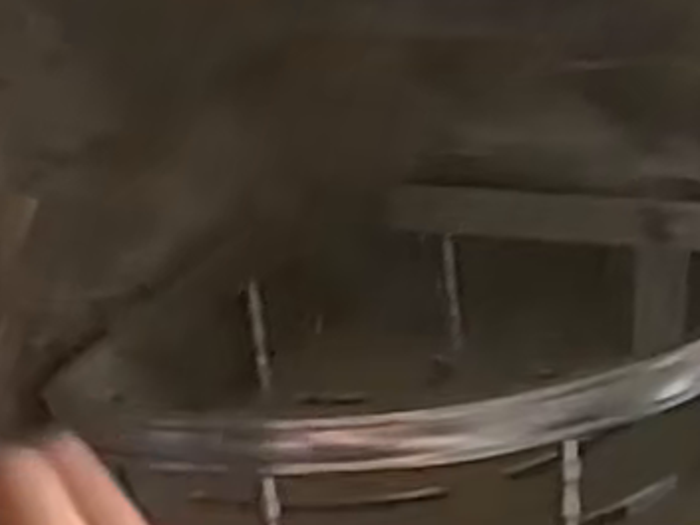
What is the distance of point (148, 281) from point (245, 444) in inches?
3.21

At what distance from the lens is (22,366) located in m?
0.467

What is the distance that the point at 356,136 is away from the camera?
0.617 meters

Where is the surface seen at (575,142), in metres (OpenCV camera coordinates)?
(0.089, -0.047, 0.598)

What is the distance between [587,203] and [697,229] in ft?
0.143

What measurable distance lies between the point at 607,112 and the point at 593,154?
0.018m

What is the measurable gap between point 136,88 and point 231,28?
0.100 meters

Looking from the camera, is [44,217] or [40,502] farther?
[44,217]

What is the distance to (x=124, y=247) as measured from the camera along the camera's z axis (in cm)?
52.7

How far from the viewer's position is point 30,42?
453 mm

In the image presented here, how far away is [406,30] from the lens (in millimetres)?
597

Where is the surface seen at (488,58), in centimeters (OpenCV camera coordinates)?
(5.4, -8.0, 59.3)

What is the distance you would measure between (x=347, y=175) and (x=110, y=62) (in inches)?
5.96

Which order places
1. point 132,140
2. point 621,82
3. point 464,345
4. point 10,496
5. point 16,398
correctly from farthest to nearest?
point 464,345, point 621,82, point 132,140, point 16,398, point 10,496

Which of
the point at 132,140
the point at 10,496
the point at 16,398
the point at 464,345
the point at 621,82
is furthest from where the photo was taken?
the point at 464,345

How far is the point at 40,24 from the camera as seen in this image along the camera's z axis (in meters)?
0.459

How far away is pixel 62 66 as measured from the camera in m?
0.473

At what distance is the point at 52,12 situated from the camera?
0.466 meters

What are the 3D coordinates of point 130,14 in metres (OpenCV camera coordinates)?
(-0.075, -0.084, 0.505)

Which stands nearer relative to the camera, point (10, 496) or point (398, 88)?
point (10, 496)

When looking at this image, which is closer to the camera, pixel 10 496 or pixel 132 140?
pixel 10 496

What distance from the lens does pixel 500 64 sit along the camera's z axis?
0.593 metres

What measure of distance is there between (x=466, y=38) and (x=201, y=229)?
13.0cm
